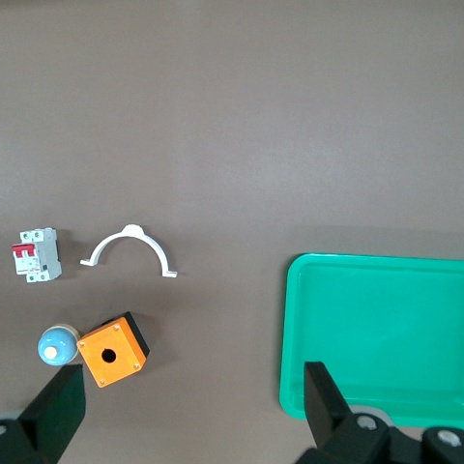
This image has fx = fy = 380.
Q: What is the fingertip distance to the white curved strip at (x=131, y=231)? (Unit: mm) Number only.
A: 437
